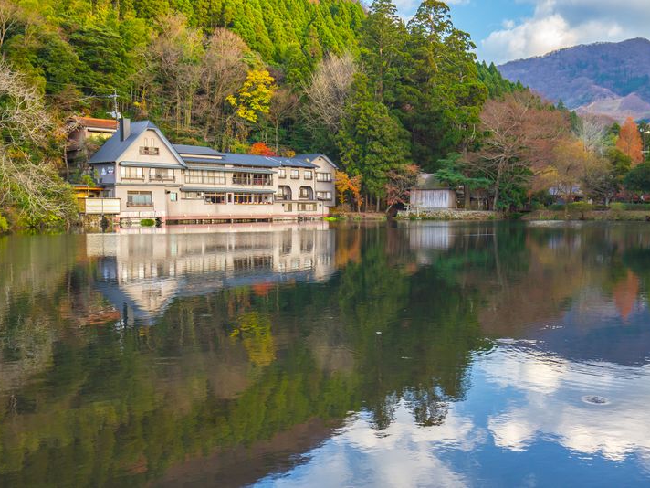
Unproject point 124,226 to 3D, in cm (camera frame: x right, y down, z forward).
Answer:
(-1440, -128, 4176)

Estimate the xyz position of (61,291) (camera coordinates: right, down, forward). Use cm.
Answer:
(-569, 104, 1258)

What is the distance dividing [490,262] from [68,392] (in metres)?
14.5

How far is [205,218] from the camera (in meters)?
48.9

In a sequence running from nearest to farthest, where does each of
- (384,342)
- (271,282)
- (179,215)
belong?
(384,342)
(271,282)
(179,215)

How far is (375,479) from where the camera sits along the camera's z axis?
4.57 meters

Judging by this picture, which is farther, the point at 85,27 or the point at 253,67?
the point at 253,67

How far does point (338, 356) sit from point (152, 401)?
8.43ft

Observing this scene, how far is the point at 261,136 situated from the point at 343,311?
55.9 metres

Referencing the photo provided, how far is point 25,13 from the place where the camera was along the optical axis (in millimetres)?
45449

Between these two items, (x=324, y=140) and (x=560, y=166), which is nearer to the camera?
(x=560, y=166)

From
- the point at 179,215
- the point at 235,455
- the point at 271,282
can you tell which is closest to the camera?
the point at 235,455

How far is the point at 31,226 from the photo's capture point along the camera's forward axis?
35660 millimetres

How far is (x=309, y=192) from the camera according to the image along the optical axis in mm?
58929

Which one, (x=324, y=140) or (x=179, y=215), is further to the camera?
(x=324, y=140)

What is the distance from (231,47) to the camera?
61161 millimetres

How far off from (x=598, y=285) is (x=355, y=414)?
1003 centimetres

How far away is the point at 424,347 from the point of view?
8117 mm

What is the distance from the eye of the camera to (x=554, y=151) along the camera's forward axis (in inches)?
2105

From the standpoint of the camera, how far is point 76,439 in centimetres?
524

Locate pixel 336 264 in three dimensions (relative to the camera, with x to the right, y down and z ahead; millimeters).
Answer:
(356, 633, 17747)

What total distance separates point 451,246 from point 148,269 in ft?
44.6

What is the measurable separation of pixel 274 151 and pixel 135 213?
2209 centimetres
